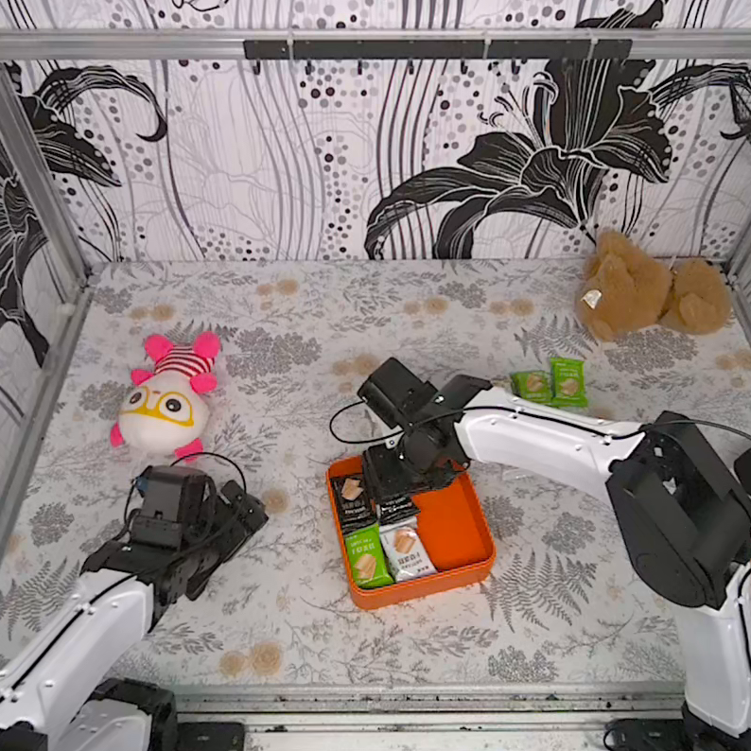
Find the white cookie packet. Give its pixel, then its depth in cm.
(410, 558), 87.1 cm
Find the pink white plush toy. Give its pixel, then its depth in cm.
(165, 408), 96.0 cm
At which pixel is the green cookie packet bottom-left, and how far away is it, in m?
(369, 558), 0.870 m
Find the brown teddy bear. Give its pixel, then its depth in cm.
(627, 292), 106.9 cm
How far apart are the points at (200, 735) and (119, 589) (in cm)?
29.7
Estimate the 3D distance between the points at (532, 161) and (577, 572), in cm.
63.1
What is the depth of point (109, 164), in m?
1.105
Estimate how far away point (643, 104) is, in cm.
104.1
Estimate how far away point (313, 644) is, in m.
0.835
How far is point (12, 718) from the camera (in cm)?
44.0
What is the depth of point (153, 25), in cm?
93.2
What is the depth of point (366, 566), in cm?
86.3
